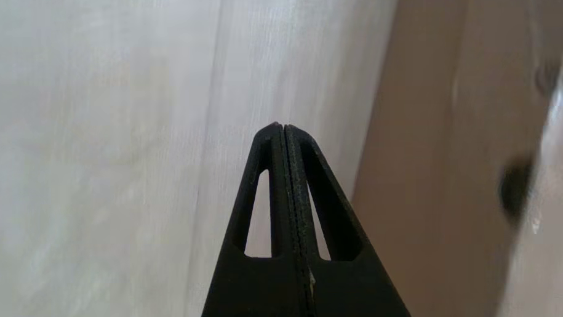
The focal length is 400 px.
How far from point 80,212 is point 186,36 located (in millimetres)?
166

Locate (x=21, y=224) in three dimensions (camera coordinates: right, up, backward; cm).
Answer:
(-21.2, -5.4, -31.0)

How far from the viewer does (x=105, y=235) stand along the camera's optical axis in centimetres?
32.8

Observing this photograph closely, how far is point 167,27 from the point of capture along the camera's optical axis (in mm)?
287

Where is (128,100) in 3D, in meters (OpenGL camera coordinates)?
(-0.117, 0.044, -0.298)

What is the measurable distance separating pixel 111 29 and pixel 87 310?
24.5cm

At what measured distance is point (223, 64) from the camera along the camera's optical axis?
30.4 cm

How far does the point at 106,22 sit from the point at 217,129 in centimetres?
11.3

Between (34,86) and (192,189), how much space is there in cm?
14.2

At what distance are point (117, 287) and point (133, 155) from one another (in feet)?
0.407

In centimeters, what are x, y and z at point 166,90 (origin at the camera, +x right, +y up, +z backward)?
(-8.9, 5.2, -30.2)

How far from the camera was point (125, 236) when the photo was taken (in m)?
0.332

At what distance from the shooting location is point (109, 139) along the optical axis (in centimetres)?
30.4

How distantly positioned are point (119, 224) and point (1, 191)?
0.094 meters

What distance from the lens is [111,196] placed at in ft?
1.044

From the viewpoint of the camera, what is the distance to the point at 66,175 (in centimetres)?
30.5

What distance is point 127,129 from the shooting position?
304 mm

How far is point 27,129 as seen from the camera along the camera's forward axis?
28.8 centimetres
